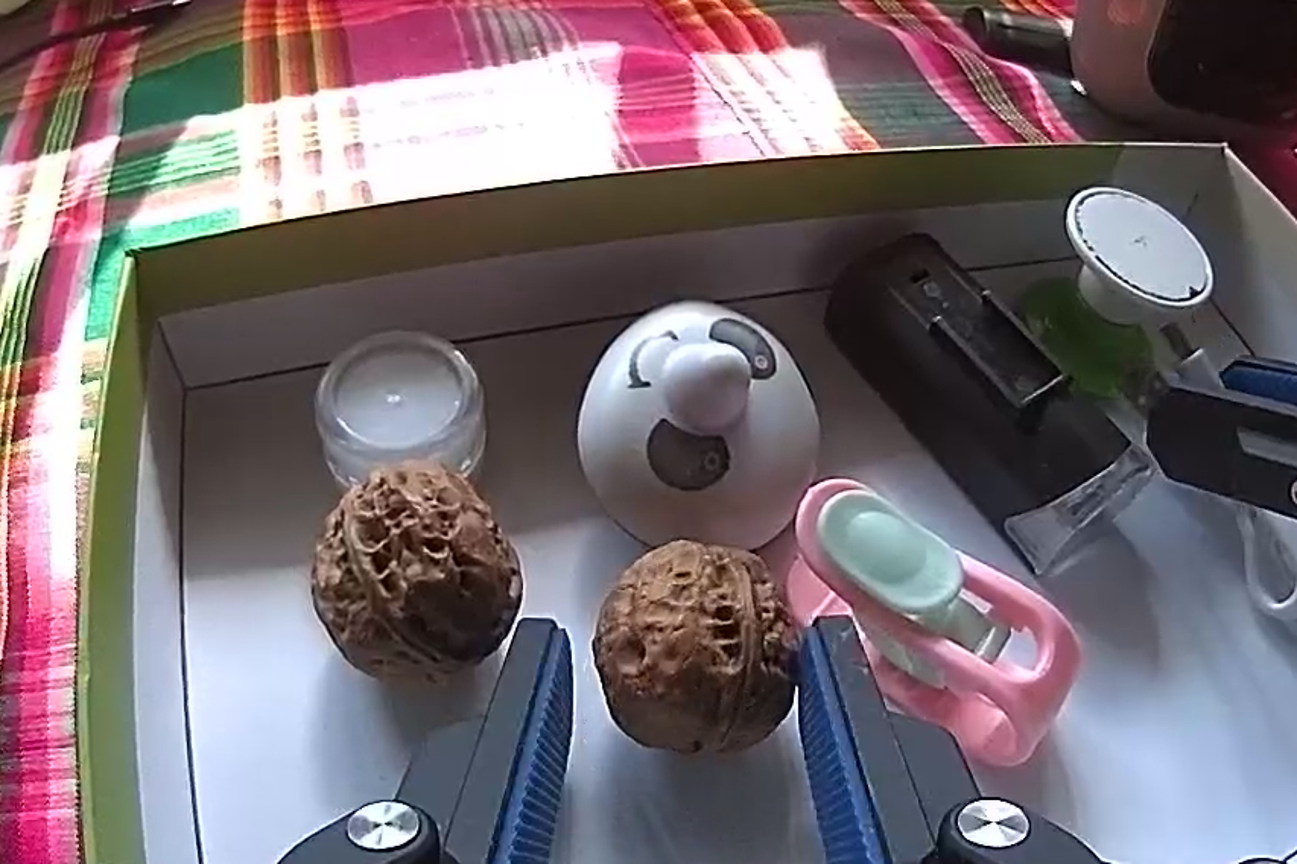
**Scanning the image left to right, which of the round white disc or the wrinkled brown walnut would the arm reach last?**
the round white disc

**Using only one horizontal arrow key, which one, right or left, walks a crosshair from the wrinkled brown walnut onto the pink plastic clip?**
right

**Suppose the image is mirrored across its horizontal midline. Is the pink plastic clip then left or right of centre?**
right

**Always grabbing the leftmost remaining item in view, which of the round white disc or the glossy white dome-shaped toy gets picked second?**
the round white disc

